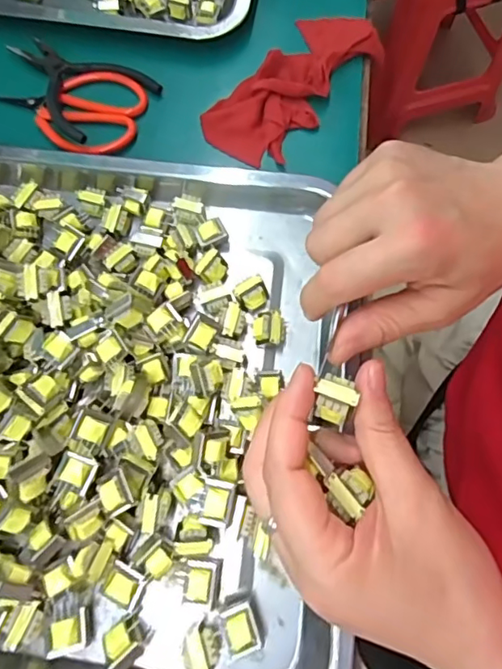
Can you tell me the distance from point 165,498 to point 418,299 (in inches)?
6.73

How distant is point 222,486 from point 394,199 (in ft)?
0.558

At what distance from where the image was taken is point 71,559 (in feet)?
1.029

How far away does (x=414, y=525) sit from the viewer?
230mm

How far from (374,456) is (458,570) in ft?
0.154

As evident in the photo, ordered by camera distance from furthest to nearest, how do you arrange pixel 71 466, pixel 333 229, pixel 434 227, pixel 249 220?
pixel 249 220 > pixel 71 466 > pixel 333 229 > pixel 434 227

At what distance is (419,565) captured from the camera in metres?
0.225

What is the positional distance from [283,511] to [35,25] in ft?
1.276

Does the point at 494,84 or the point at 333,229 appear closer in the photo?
the point at 333,229

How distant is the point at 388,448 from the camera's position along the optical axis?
0.790 ft

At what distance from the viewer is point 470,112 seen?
1.078 meters

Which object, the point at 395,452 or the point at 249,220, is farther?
the point at 249,220

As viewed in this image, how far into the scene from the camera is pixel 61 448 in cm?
31.1

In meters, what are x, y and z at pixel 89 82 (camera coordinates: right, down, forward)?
(-0.125, -0.193, 0.379)

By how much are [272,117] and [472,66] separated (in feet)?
3.619

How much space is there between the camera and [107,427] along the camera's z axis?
12.27 inches

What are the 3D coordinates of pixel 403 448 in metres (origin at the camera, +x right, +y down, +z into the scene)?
(0.064, 0.044, 0.241)

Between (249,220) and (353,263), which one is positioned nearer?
(353,263)

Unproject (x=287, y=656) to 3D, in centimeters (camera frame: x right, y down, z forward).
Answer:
(1.9, 14.9, 31.2)

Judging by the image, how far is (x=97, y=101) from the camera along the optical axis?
0.385 meters

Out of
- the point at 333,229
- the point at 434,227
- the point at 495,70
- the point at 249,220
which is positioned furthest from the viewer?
the point at 495,70

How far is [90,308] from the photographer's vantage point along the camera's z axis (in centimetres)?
32.6

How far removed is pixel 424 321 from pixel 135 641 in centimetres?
20.6
